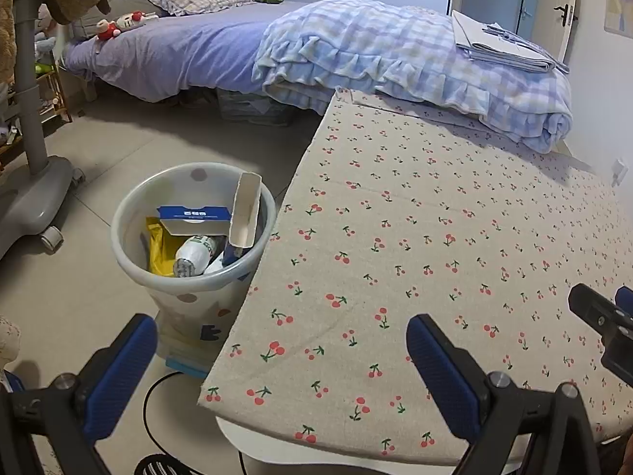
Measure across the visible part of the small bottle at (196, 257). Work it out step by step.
Actual size ≈ 3.6 cm
Edges: (180, 247), (207, 265)
Apparent size = √((207 − 180)² + (265 − 247)²) = 32 px
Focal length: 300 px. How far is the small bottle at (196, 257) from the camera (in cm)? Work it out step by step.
Distance from the camera = focal length × actual size ÷ apparent size = 300 × 3.6 ÷ 32 = 33.8 cm
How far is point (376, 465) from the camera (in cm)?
14.5
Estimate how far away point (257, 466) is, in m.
0.369
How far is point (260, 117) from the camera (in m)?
1.032
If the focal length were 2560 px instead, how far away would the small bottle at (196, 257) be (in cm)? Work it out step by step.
Distance from the camera = focal length × actual size ÷ apparent size = 2560 × 3.6 ÷ 32 = 288.0 cm
